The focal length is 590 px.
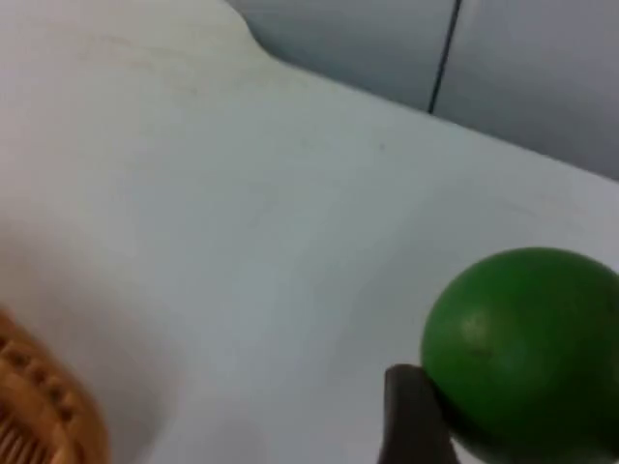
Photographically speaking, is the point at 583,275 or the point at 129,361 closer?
the point at 583,275

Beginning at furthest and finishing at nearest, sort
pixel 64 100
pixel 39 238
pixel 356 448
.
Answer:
1. pixel 64 100
2. pixel 39 238
3. pixel 356 448

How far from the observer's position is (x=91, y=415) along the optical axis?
0.656 feet

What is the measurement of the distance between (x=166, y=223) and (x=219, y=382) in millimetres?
83

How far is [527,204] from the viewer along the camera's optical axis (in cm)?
28.6

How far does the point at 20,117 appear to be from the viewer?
31.9cm

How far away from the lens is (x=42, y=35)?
1.137ft

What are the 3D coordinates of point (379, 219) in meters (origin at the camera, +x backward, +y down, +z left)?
(-0.284, -0.014, -0.034)

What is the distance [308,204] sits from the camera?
0.949 ft

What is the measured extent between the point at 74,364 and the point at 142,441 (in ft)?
0.151

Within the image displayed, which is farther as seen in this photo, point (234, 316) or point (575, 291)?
point (234, 316)

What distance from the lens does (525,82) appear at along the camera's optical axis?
31.6 centimetres

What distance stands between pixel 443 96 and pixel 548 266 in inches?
10.13

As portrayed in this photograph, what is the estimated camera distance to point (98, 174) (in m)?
0.300

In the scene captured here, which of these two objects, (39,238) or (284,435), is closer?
(284,435)

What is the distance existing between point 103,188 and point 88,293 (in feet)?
0.185

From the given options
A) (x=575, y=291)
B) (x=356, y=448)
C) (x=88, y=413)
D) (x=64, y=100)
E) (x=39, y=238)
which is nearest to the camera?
(x=575, y=291)

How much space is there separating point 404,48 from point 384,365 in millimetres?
184

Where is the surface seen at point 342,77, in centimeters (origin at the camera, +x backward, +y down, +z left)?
(-37.7, -10.9, -2.2)

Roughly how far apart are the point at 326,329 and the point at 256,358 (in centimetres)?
3.3

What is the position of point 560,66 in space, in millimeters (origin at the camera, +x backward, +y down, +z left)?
(-297, -91, -126)

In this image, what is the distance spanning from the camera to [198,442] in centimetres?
24.2

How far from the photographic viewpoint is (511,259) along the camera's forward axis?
0.395 feet
